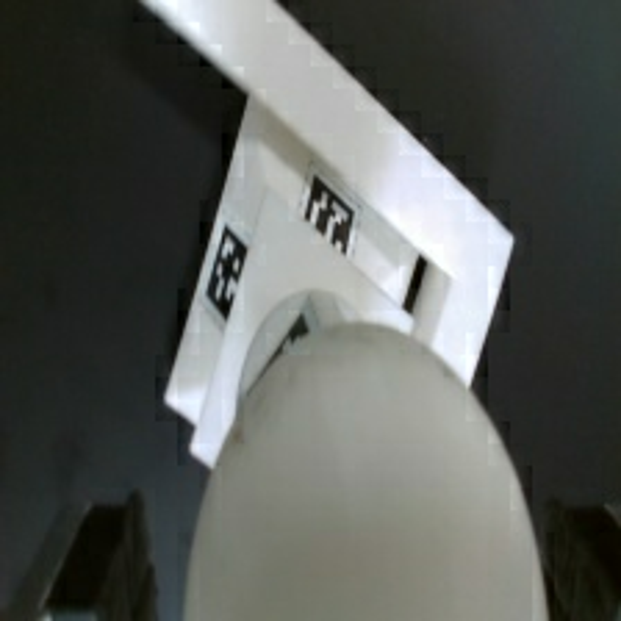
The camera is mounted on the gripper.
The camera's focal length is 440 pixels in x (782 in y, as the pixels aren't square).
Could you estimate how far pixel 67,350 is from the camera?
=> From the lens, pixel 67,350 is about 7.8 in away.
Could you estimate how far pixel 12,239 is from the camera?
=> From the lens, pixel 12,239 is about 7.5 in away.
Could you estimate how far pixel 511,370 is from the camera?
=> From the lens, pixel 511,370 is about 8.7 in away.
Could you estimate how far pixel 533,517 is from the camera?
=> From the lens, pixel 533,517 is about 9.1 in away.
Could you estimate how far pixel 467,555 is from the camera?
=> From the lens, pixel 467,555 is about 2.7 in away.
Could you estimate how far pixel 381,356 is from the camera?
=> From the lens, pixel 381,356 is about 2.9 in away.
